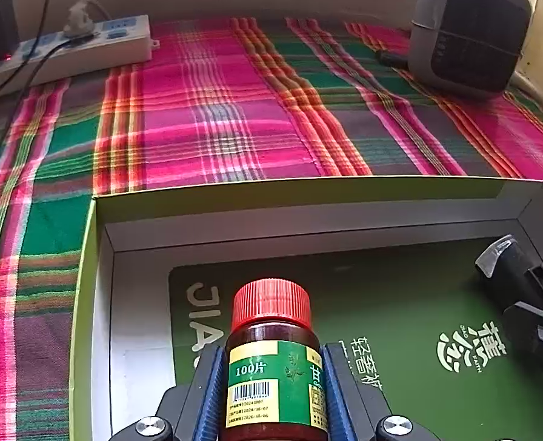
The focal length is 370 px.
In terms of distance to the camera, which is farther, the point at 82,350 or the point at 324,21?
the point at 324,21

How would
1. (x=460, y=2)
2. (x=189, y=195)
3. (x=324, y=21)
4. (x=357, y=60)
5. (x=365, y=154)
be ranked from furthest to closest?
(x=324, y=21), (x=357, y=60), (x=460, y=2), (x=365, y=154), (x=189, y=195)

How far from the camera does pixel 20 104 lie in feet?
0.818

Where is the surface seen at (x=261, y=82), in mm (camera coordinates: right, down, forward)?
(-8, -110, 284)

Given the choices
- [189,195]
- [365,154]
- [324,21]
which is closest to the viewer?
[189,195]

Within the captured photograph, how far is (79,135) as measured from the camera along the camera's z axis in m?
0.217

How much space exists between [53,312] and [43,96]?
0.209m

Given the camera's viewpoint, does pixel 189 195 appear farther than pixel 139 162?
No

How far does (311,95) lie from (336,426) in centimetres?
24.1

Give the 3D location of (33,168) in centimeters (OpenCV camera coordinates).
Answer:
(-14.3, -3.5, 19.3)

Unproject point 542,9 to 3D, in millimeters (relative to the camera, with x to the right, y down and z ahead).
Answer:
(409, -337, 390)

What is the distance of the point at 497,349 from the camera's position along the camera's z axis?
0.143 metres

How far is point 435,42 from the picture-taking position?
28.7 cm

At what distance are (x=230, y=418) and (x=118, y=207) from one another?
0.093m

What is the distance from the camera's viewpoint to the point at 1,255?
5.90 inches

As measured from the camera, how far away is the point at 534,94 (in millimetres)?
391

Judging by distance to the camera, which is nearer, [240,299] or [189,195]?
[240,299]

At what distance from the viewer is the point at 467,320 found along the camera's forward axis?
6.02 inches

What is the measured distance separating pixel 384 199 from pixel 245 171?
79mm

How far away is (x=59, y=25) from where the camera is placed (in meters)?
0.364

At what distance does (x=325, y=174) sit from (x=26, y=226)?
0.166 metres

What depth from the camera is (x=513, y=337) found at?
0.142 m

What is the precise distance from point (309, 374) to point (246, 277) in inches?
2.64
